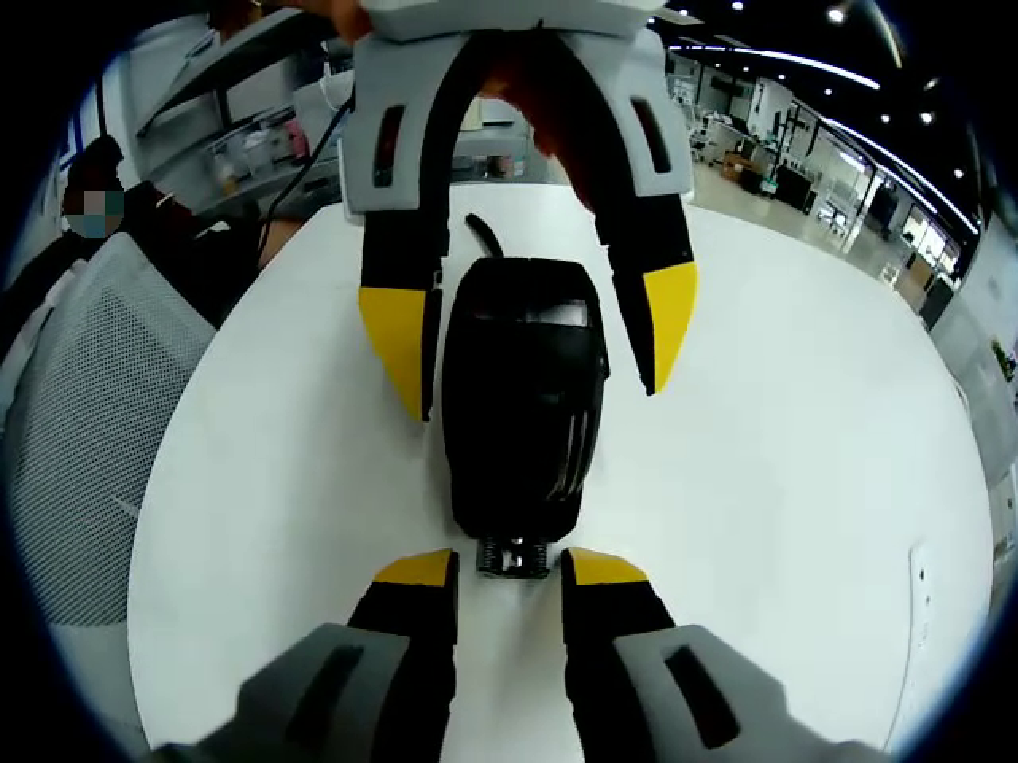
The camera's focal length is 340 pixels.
A gripper closing on the tape measure needs an opening of about 4.3 centimeters.
The z-distance from the camera to the tape measure is 8.3 centimeters.
